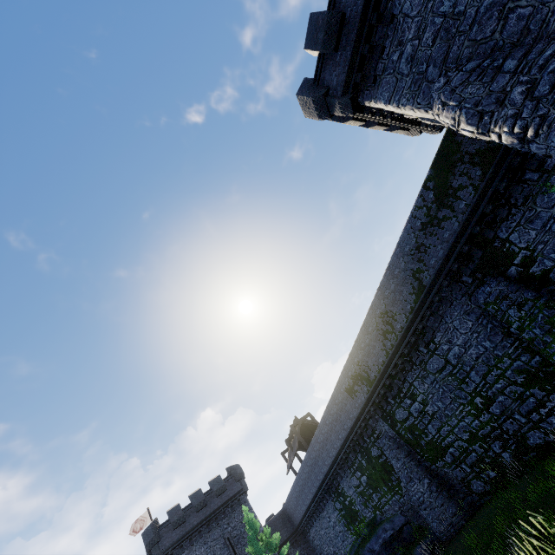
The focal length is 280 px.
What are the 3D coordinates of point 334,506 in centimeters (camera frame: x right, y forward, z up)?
(554, 2708, -2238)

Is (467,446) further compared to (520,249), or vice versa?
(467,446)

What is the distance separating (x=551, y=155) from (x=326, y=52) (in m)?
10.1

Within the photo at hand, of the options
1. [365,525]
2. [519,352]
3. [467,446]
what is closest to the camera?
[519,352]

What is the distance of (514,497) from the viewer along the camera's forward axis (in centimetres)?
1211

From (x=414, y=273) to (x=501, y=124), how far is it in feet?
26.1

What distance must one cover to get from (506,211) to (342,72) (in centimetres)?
949

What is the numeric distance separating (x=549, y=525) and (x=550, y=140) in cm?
1079

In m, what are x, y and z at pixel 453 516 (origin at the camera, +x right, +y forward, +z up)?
(10.04, 15.87, -13.66)

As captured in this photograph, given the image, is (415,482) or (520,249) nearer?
(520,249)

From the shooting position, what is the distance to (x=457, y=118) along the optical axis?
982 cm

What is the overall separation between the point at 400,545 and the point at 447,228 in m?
19.4

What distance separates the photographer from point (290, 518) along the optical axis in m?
34.0

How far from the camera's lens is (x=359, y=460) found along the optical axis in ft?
74.9

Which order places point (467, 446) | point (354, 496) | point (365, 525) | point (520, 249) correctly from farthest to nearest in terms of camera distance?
point (354, 496), point (365, 525), point (467, 446), point (520, 249)

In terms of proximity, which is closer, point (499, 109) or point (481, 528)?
point (499, 109)

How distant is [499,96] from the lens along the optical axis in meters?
8.63

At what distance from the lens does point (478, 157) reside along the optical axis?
1201 centimetres

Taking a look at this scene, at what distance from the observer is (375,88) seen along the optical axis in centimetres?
1220

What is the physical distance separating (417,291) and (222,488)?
110ft

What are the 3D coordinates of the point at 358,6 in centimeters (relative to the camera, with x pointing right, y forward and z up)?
(336, 1152, 1125)

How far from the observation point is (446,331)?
1516cm

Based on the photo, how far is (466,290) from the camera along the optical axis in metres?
14.0
